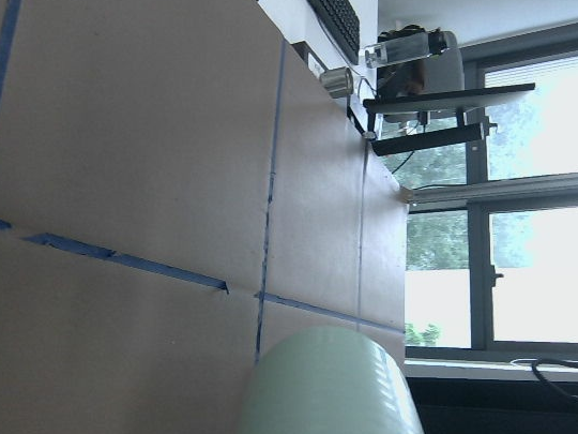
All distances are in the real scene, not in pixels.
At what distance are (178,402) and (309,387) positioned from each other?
0.436 meters

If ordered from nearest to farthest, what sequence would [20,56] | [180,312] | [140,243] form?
[20,56] → [140,243] → [180,312]

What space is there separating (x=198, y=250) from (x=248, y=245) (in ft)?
0.428

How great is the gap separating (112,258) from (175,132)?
0.566 ft

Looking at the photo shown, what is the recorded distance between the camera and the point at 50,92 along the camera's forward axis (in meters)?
0.408

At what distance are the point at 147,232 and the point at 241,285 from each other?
211mm

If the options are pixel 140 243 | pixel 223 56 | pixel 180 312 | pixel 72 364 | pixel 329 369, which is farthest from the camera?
pixel 223 56

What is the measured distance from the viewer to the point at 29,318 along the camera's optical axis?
1.233 ft

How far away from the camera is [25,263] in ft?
1.231

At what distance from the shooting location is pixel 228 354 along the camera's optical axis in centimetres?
64.4

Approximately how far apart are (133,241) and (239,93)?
12.18 inches

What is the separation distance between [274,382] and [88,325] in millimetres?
320

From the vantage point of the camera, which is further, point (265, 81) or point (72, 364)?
point (265, 81)

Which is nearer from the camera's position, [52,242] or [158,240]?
[52,242]

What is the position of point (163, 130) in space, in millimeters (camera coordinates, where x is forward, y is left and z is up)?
(544, 136, 94)

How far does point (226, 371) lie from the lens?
638 millimetres

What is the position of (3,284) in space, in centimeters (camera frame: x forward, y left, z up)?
(35.8, 20.5, -4.9)

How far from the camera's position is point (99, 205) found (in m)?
0.450

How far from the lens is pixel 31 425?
14.59 inches

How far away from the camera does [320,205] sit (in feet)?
3.339

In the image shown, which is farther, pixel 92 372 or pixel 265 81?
pixel 265 81

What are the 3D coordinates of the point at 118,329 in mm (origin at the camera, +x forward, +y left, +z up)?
(463, 159, -105)

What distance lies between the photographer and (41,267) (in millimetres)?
389
